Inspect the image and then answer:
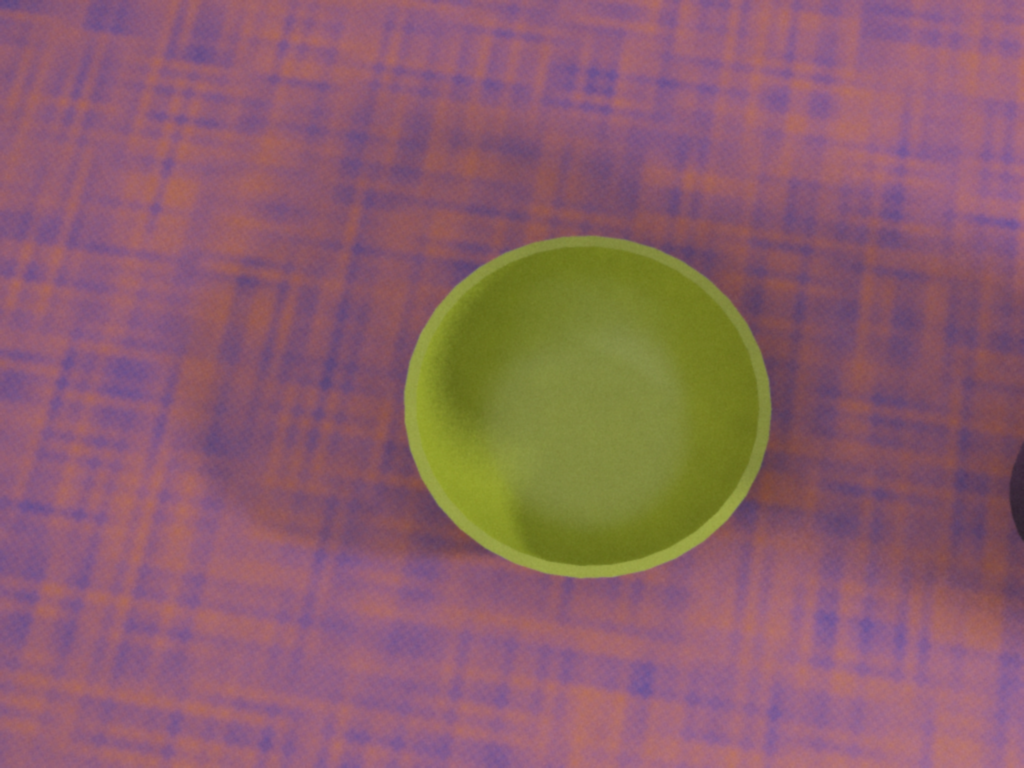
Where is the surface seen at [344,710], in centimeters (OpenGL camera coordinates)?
(-4.3, -8.3, -42.6)

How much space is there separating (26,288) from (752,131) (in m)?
0.213

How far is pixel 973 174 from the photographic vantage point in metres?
0.481

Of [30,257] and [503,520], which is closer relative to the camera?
[503,520]

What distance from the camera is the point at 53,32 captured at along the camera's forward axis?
0.503 meters

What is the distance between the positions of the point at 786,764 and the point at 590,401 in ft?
0.354

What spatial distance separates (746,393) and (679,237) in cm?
6.3

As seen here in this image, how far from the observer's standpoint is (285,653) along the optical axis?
1.417ft

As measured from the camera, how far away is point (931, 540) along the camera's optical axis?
1.447 feet

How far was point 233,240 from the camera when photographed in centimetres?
47.6

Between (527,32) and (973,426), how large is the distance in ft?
0.574

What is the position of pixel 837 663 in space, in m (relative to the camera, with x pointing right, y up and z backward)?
(0.084, -0.072, -0.429)

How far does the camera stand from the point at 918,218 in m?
0.476

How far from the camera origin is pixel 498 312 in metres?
0.448

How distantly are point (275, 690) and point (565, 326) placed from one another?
0.124 meters

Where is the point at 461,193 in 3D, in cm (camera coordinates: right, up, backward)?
(-1.5, 5.5, -48.1)

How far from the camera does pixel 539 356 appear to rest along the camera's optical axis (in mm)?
456

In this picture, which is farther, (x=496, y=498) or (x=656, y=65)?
(x=656, y=65)

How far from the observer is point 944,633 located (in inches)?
16.99

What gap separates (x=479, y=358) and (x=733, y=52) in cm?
12.8

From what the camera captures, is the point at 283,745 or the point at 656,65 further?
the point at 656,65
